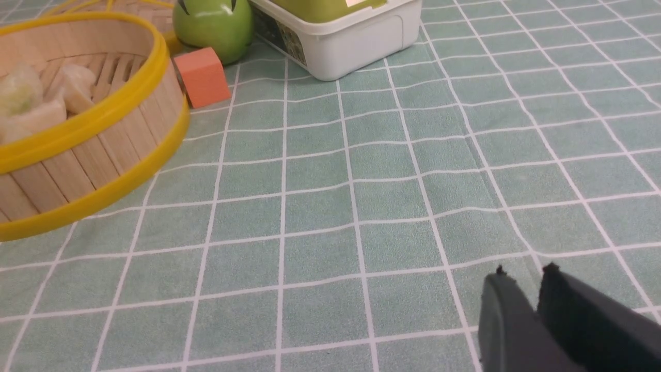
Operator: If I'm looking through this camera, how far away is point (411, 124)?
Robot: 0.366 m
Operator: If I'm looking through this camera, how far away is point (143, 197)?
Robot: 0.335 m
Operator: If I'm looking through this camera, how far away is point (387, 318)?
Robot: 0.245 m
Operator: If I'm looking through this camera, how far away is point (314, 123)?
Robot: 0.380 m
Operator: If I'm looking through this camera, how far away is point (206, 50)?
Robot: 0.416 m
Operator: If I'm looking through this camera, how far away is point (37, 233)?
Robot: 0.318 m
